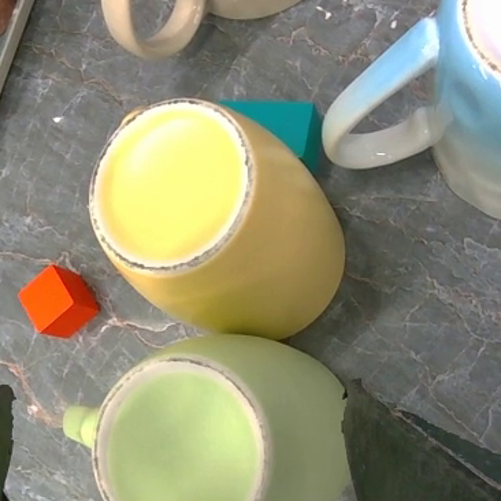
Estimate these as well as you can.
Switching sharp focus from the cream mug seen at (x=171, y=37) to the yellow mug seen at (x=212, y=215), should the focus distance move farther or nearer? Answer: nearer
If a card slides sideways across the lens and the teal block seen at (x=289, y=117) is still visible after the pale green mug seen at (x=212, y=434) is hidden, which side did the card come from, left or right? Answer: left
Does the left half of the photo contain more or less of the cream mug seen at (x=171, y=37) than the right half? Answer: more
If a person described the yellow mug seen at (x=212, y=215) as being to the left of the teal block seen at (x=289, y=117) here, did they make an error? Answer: no
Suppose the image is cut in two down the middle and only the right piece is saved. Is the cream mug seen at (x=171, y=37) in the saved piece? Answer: no
